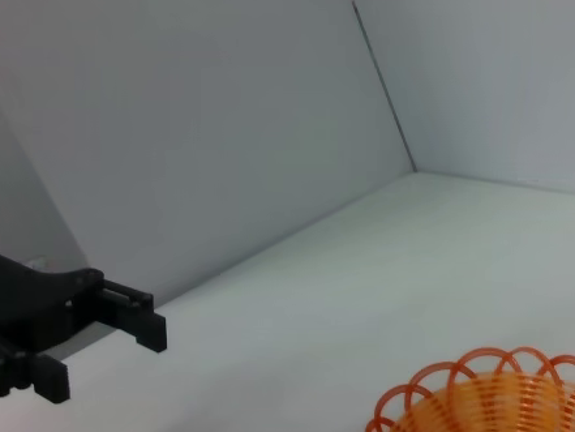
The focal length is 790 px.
Is the camera more than 50 cm away from the spot at pixel (14, 184)? Answer yes or no.
Yes
At what distance from the camera does the spot at pixel (25, 196) appear, in cm? A rough figure will do.
In camera coordinates, the spot at pixel (25, 196) has a depth of 113 cm.
How far does the spot at pixel (376, 264) lie from the point of view of this shot, in cm? A rough figure will do.
The depth at the spot at pixel (376, 264) is 74 cm.
Is the spot at pixel (192, 214) in excess of 40 cm from the lens? Answer yes or no.
Yes
Tell me the distance from the camera to the spot at pixel (227, 148). (Unit: cm) A rough figure will do.
The distance between the camera and the spot at pixel (227, 148) comes out to 88 cm.
So how far away from us is the spot at pixel (77, 175) in this picture, in cm? A rough figure will do.
In camera coordinates, the spot at pixel (77, 175) has a depth of 85 cm.
What distance is the spot at pixel (299, 101) from the camera at, in cm? A rough figure will do.
Along the camera's viewing axis, the spot at pixel (299, 101) is 90 cm out.
